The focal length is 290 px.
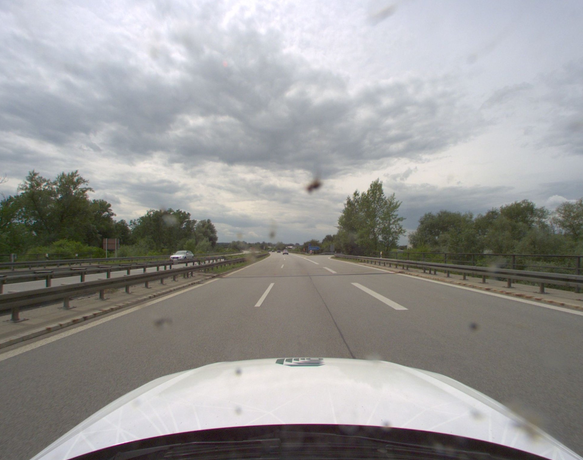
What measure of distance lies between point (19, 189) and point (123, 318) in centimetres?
7115

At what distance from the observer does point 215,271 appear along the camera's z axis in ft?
67.8

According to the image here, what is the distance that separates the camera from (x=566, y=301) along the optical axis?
7112 mm

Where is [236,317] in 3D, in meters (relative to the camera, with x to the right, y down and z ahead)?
(-1.29, 2.04, 6.73)

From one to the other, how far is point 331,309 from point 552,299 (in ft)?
19.3

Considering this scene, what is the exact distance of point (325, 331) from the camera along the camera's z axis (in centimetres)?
537

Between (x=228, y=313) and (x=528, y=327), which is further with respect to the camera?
(x=228, y=313)

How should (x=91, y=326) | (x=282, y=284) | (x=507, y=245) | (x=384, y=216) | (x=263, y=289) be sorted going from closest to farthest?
(x=91, y=326)
(x=263, y=289)
(x=282, y=284)
(x=384, y=216)
(x=507, y=245)

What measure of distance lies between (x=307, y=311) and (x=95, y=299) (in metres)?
6.47

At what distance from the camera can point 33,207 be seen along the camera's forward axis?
5678 cm

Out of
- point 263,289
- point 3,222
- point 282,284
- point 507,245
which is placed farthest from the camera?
point 3,222

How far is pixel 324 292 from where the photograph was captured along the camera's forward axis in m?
10.6

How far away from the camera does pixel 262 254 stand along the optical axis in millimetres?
63292

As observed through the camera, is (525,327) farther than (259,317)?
No

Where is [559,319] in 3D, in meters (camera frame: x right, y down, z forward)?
(5.40, 1.79, 5.68)

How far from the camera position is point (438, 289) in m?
10.2

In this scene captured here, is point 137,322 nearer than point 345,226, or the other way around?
point 137,322

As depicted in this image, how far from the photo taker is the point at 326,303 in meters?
8.26

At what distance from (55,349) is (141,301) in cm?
460

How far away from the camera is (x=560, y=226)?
4640 cm

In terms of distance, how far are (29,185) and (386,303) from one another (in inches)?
2886

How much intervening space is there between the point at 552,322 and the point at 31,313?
1112 cm

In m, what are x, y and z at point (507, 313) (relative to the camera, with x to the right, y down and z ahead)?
(4.83, 1.85, 6.32)
